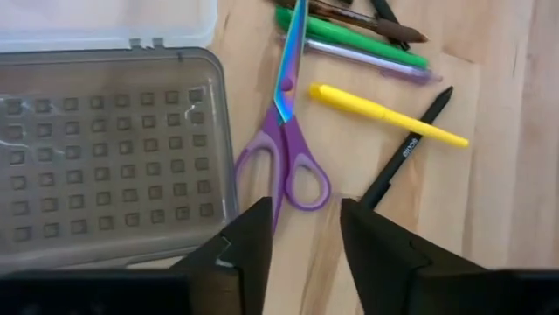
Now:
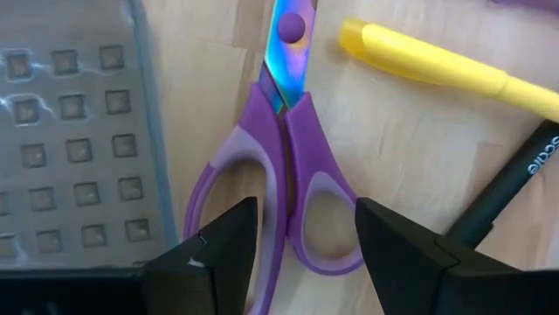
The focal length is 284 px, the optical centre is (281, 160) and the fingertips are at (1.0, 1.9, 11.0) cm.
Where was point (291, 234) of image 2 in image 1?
[286, 187]
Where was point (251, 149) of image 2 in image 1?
[266, 141]
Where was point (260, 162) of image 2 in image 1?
[271, 148]
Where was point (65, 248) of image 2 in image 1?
[164, 196]
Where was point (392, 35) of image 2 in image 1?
[334, 89]
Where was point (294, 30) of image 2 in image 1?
[288, 85]
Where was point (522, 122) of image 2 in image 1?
[400, 132]
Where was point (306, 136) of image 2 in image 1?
[294, 135]
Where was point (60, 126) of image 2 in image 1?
[166, 129]
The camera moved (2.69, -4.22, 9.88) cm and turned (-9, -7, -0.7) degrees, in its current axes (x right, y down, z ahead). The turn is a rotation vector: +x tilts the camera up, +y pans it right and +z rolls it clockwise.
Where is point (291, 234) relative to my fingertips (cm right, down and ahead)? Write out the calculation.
In image 1: (286, 187)
Lens distortion: small
Without the rotation = (286, 187) rotated by (9, 7, 0.7) degrees = (321, 143)
Disparity in y = 143 − 234 = -91 px
Pixels from centre = 143 − 160 = -17 px
Depth = (focal length × move down − pixels from centre × move ahead) / disparity = (284 × (-4.22) − (-17) × 9.88) / (-91) = (-1198.48 − (-167.96)) / (-91) = -1030.52 / (-91) = 11.3 cm
Right of the camera = (x − centre x) × depth / focal length = (291 − 281) × 11.3 / 284 = 0.4 cm
Down from the camera = (y − centre y) × depth / focal length = (234 − 160) × 11.3 / 284 = 2.9 cm
From the fingertips = (right, down, depth) − fingertips = (0.4, 2.9, 11.3) − (1.0, 1.9, 11.0) = (-0.6, 1.0, 0.3) cm
Between the fingers? maybe
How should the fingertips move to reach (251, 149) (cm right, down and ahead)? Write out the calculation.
In image 1: (266, 141)
Lens distortion: small
Without the rotation = (266, 141) rotated by (9, 7, 0.7) degrees = (301, 95)
Disparity in y = 95 − 149 = -54 px
Pixels from centre = 95 − 160 = -65 px
Depth = (focal length × move down − pixels from centre × move ahead) / disparity = (284 × (-4.22) − (-65) × 9.88) / (-54) = (-1198.48 − (-642.2)) / (-54) = -556.28 / (-54) = 10.3 cm
Right of the camera = (x − centre x) × depth / focal length = (251 − 281) × 10.3 / 284 = -1.1 cm
Down from the camera = (y − centre y) × depth / focal length = (149 − 160) × 10.3 / 284 = -0.4 cm
From the fingertips = (right, down, depth) − fingertips = (-1.1, -0.4, 10.3) − (1.0, 1.9, 11.0) = (-2.1, -2.3, -0.7) cm
Between the fingers? no
